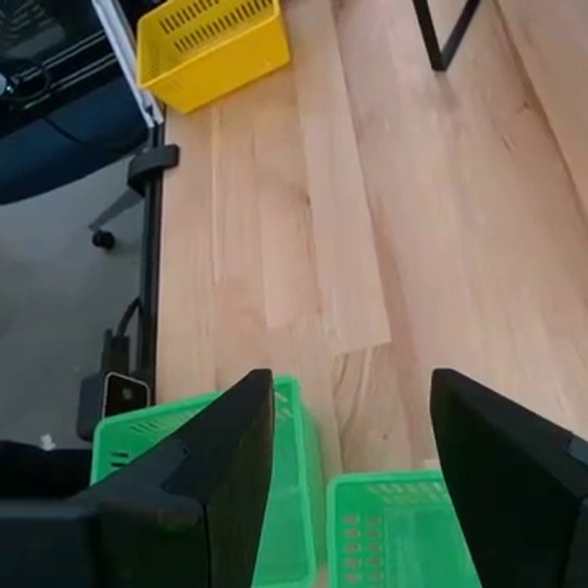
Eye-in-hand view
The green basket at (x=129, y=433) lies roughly 29.1 centimetres from the fingertips.
